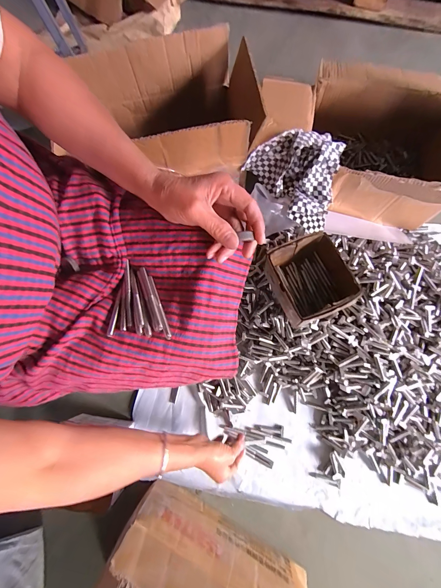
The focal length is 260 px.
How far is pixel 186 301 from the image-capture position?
31.7 centimetres

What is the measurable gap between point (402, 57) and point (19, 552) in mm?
1787

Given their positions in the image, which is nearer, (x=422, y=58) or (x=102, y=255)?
(x=102, y=255)

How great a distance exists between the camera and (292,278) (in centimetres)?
58.1

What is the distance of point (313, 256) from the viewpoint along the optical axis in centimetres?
57.1

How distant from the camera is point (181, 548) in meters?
0.423

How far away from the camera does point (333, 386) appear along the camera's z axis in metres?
0.594

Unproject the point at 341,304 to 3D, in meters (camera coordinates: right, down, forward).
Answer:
(0.218, 0.018, 0.477)

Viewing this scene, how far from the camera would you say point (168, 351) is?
12.01 inches

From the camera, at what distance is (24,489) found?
0.262 m

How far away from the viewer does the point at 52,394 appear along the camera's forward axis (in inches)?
15.41

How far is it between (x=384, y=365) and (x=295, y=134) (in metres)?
0.512

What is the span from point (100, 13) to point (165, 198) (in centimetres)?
104.2

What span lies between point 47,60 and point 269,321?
53.5 centimetres

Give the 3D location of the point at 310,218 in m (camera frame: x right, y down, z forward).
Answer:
(0.192, -0.161, 0.567)

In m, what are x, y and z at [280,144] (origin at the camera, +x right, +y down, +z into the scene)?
(0.124, -0.307, 0.544)

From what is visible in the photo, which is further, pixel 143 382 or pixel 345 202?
pixel 345 202

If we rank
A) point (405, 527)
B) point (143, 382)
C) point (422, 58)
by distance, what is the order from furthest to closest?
point (422, 58) → point (405, 527) → point (143, 382)

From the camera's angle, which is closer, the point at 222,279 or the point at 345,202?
the point at 222,279

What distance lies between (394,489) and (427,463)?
88mm

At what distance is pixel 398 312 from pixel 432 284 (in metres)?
0.108

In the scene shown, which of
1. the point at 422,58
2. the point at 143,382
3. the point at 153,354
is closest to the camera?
the point at 153,354

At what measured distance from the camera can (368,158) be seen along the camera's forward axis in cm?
69.6
